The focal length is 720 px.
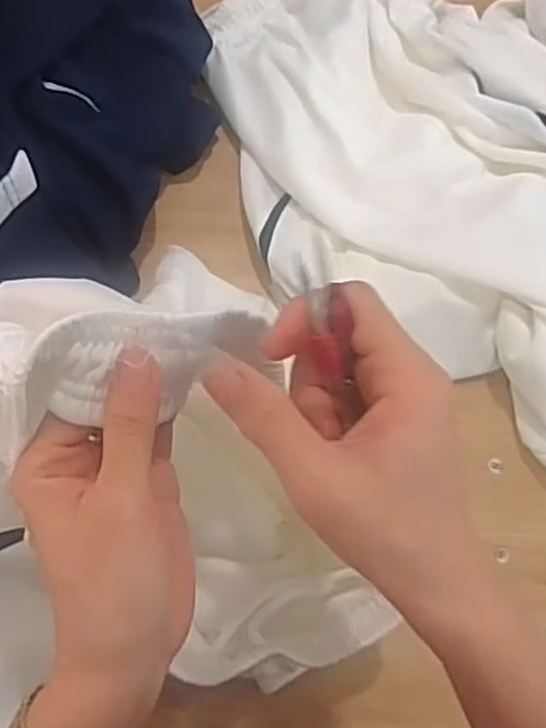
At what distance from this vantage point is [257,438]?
25.6cm

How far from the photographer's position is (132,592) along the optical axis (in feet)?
0.852

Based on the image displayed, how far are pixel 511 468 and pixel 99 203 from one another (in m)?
0.355

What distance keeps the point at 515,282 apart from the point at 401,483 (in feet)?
1.263

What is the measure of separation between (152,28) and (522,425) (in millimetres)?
414

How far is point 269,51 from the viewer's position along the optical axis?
2.021 ft

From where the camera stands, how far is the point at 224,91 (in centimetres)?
60.6

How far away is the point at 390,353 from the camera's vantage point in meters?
0.261

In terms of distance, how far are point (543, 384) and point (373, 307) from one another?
0.981 ft

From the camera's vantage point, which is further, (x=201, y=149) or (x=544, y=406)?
(x=201, y=149)

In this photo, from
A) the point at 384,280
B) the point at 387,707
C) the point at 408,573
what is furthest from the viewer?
the point at 384,280

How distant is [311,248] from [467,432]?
181mm

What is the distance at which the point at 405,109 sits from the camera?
605 millimetres

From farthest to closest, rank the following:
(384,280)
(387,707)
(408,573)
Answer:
(384,280) > (387,707) > (408,573)

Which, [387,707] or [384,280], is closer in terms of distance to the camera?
[387,707]

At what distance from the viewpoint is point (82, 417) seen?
0.895 feet

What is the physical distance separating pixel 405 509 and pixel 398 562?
0.059ft

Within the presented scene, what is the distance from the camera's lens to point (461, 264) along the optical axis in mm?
592

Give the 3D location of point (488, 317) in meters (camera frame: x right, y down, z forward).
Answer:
(0.155, -0.038, 0.545)

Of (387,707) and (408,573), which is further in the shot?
(387,707)

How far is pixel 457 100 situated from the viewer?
601mm

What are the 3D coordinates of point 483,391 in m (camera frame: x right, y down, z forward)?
(0.155, 0.016, 0.567)

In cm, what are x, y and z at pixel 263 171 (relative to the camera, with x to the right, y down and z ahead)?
(-0.9, -16.6, 59.9)
